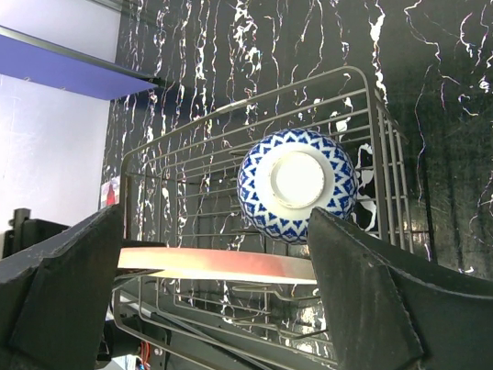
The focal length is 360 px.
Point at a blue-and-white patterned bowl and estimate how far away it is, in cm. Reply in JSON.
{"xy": [296, 171], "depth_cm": 30.6}
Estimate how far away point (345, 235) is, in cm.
10.2
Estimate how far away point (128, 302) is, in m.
0.705
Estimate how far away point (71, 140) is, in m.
0.889
